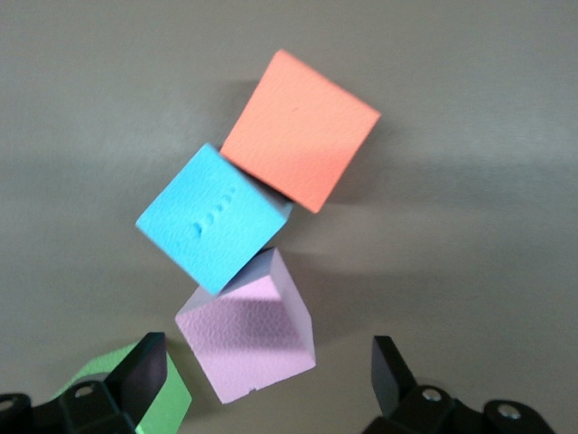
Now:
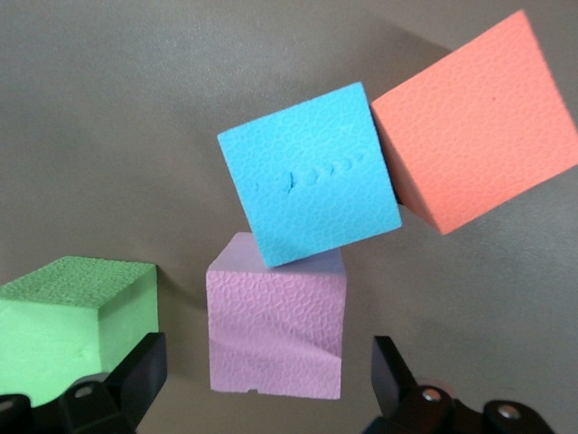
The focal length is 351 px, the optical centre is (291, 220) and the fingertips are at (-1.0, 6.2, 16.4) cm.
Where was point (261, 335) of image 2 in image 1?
[234, 345]
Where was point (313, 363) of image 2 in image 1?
[280, 348]
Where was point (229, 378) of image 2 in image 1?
[230, 388]
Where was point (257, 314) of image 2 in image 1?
[224, 331]
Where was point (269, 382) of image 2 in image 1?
[258, 377]
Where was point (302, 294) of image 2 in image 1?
[246, 301]
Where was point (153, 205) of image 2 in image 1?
[134, 290]
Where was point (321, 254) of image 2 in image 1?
[246, 267]
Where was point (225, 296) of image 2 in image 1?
[196, 329]
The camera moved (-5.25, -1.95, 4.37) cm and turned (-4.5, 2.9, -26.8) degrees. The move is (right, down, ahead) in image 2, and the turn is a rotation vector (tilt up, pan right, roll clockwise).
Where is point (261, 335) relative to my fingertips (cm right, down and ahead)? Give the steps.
In image 1: (234, 345)
Lens distortion: small
With the camera's turn undone = (234, 345) rotated by (4.5, -2.9, 26.8) degrees = (174, 275)
Parallax in x = 174 - 261 = -87 px
Pixels from centre = 174 - 291 = -117 px
Depth = (focal length · move right - pixels from centre · move ahead) / parallax = (351 · (-5.25) - (-117) · 4.37) / (-87) = (-1842.75 - (-511.29)) / (-87) = -1331.46 / (-87) = 15.3 cm
Right of the camera = (x - centre x) · depth / focal length = (261 - 291) · 15.3 / 351 = -1.3 cm
Down from the camera = (y - centre y) · depth / focal length = (335 - 220) · 15.3 / 351 = 5.0 cm
From the fingertips = (right, down, depth) - fingertips = (-1.3, 5.0, 15.3) - (-1.0, 6.2, 16.4) = (-0.3, -1.2, -1.1) cm
Between the fingers? maybe
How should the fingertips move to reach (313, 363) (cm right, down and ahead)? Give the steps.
In image 1: (280, 348)
Lens distortion: small
With the camera's turn undone = (280, 348) rotated by (4.5, -2.9, 26.8) degrees = (214, 297)
Parallax in x = 214 - 313 = -99 px
Pixels from centre = 214 - 291 = -77 px
Depth = (focal length · move right - pixels from centre · move ahead) / parallax = (351 · (-5.25) - (-77) · 4.37) / (-99) = (-1842.75 - (-336.49)) / (-99) = -1506.26 / (-99) = 15.2 cm
Right of the camera = (x - centre x) · depth / focal length = (313 - 291) · 15.2 / 351 = 1.0 cm
Down from the camera = (y - centre y) · depth / focal length = (363 - 220) · 15.2 / 351 = 6.2 cm
From the fingertips = (right, down, depth) - fingertips = (1.0, 6.2, 15.2) - (-1.0, 6.2, 16.4) = (2.0, 0.0, -1.2) cm
Between the fingers? yes
